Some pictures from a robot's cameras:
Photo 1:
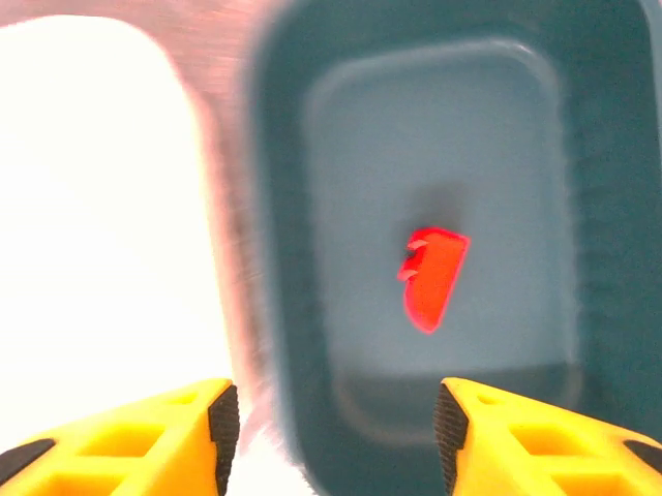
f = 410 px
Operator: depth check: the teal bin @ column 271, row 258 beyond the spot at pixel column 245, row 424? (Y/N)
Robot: N
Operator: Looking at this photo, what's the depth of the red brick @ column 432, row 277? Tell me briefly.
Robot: Close to 19.4 cm.
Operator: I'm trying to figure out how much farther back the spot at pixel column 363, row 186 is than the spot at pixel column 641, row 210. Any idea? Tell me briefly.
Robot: 6.8 cm behind.
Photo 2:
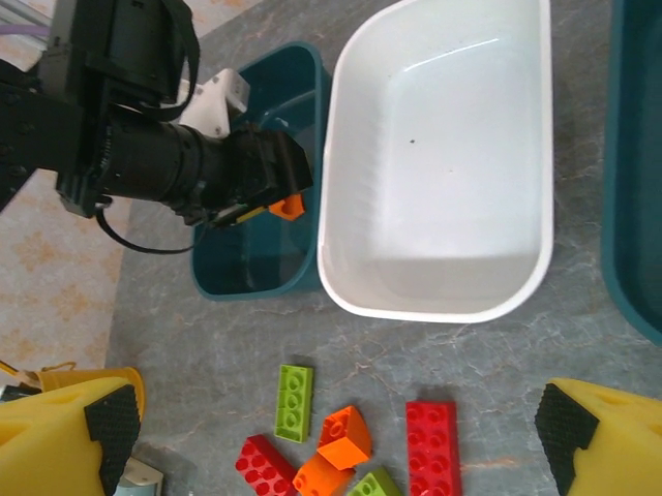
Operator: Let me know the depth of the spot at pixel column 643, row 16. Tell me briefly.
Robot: About 25.5 cm.
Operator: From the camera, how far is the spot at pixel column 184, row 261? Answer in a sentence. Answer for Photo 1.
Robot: Its depth is about 25.1 cm.
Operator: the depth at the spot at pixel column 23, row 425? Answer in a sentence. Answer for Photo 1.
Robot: The camera is 24.2 cm from the spot at pixel column 23, row 425.
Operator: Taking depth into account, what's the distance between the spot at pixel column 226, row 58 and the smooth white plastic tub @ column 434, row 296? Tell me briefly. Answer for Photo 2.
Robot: approx 45.7 cm
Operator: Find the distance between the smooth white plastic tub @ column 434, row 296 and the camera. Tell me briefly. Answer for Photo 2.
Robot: 31.5 cm from the camera.
